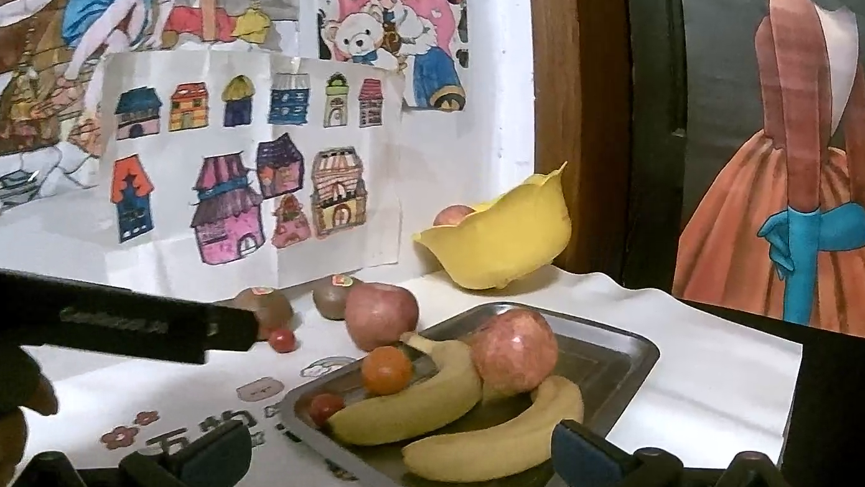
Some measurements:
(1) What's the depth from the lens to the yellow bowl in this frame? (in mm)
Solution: 498 mm
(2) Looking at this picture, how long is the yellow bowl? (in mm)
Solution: 166 mm
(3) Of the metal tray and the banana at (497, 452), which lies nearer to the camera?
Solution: the banana
